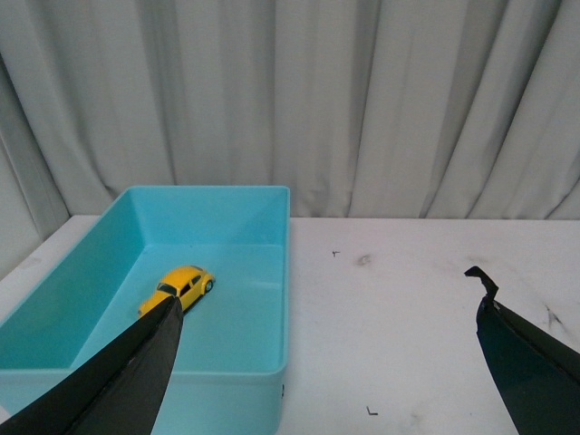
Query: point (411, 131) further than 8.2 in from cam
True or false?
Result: true
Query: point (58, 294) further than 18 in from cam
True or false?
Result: false
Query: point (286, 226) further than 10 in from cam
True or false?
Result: true
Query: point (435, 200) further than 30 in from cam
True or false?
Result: false
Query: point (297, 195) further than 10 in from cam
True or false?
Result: true
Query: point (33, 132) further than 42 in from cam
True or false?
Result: false
